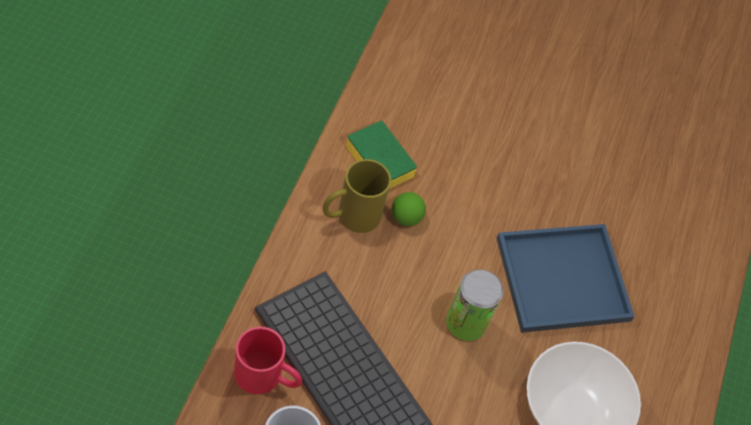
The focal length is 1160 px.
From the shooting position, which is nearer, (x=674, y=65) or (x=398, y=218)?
(x=398, y=218)

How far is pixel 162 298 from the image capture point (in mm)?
2798

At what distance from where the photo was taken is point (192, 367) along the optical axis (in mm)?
2714

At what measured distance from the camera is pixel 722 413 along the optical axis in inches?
111.96

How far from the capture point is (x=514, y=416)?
1766 mm

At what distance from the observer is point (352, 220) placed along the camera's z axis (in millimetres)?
1875

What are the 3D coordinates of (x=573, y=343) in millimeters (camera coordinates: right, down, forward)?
(304, 202, 1780)

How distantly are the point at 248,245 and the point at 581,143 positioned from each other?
110.8 cm

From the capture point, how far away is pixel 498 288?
5.709 ft

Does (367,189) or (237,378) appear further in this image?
(367,189)

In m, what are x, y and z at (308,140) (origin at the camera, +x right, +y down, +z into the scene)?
(-0.179, -0.194, 3.105)

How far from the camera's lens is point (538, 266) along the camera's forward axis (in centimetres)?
191.2

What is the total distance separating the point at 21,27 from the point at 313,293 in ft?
5.691

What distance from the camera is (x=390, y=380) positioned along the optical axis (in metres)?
1.751

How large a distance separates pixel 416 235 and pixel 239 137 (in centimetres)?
126.4

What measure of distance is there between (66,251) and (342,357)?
1.284m
